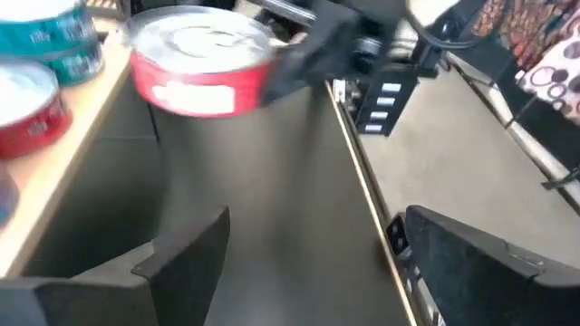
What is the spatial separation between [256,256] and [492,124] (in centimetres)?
236.2

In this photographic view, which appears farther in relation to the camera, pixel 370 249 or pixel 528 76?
pixel 528 76

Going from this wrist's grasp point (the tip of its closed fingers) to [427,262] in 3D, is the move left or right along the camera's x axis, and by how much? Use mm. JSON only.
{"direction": "right", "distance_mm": 33}

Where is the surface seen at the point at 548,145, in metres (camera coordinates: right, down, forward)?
(1.699, -0.137, 1.925)

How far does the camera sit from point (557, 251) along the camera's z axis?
4.787ft

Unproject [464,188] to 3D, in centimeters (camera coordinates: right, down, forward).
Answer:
(97.0, 12.9, 164.6)

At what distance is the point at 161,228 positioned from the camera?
0.354 meters

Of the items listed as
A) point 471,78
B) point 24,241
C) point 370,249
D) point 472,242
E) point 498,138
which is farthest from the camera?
point 471,78

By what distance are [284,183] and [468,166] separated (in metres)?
1.726

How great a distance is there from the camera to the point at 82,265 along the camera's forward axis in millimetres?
312

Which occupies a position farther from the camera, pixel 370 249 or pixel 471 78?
pixel 471 78

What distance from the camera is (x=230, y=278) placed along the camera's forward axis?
0.328 m

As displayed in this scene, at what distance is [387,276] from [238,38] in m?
0.314

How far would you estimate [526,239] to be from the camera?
1.475 metres

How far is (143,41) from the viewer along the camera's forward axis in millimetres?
157

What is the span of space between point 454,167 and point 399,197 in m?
0.499

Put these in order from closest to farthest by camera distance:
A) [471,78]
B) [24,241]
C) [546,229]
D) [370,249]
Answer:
[24,241] → [370,249] → [546,229] → [471,78]

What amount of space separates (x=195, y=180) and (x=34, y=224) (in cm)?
22.3

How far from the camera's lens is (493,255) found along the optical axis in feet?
0.219

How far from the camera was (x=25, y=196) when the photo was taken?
0.657ft

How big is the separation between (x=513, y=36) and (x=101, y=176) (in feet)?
9.216

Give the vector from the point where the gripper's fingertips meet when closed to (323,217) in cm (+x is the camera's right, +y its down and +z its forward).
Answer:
(3.3, 5.2, 29.1)

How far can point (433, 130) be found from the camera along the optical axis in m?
1.957

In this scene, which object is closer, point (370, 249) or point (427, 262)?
point (427, 262)

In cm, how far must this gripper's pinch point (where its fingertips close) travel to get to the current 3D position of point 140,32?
14.5

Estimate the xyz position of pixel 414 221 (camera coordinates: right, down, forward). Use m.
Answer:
(0.042, 0.019, 0.100)

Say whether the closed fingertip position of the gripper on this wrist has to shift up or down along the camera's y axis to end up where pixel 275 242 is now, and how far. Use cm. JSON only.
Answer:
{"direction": "down", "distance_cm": 7.6}
